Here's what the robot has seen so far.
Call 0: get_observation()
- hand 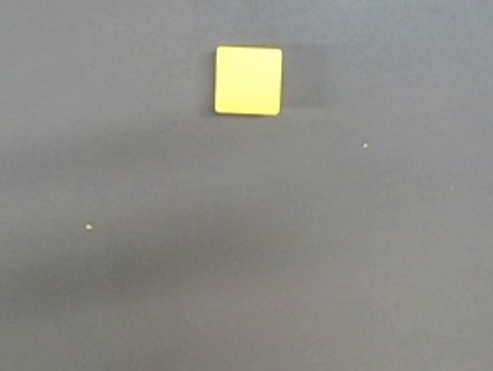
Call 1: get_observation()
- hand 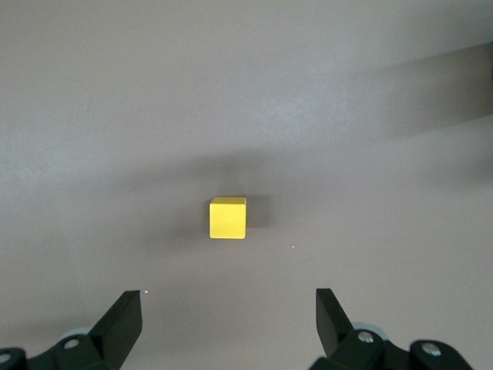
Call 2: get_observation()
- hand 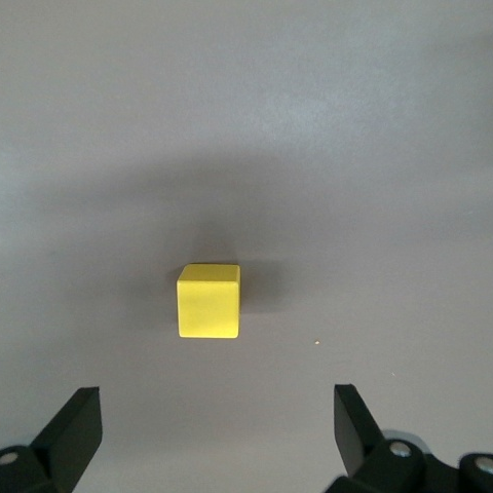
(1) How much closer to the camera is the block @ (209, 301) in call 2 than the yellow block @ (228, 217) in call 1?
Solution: 91 mm.
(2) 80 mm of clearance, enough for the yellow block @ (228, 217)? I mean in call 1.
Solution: Yes.
